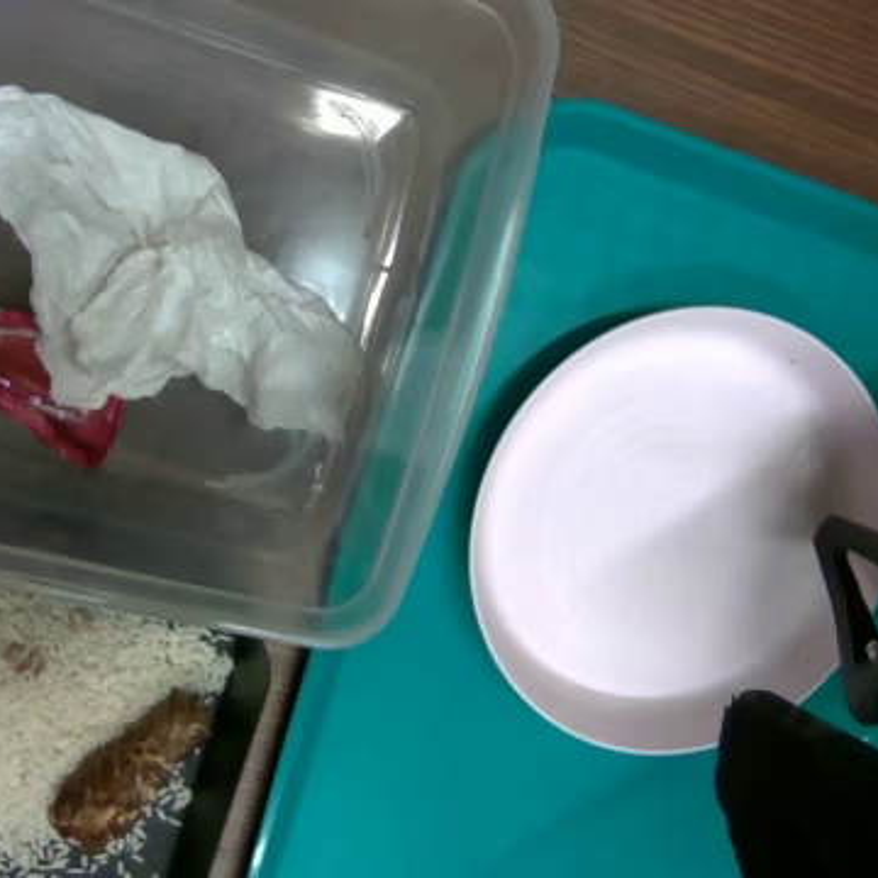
Before approaching the large teal serving tray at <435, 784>, how far must I move horizontally and vertically to be lined up?
Answer: Right: 4.1 centimetres, down: 21.4 centimetres
Could you tell me how far to the left or right the brown chunk at <123, 771> is from the fingers?
Answer: Left: 8.4 centimetres
Please report the distance between the lens and the large teal serving tray.
Answer: 34.5 centimetres
What is the projected distance from the fingertips to the brown chunk at <123, 771> along the approach direction?
Answer: 14.5 centimetres
